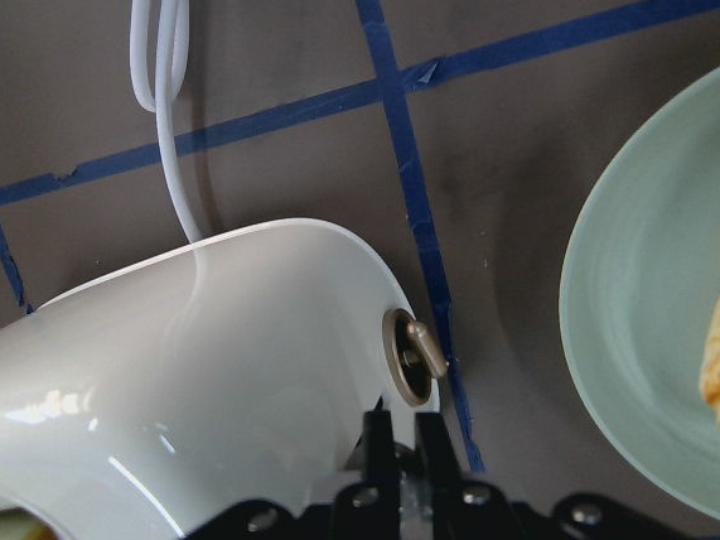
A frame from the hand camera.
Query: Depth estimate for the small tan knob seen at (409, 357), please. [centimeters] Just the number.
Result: 22.9
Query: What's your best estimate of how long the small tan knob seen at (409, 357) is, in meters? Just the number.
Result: 0.038
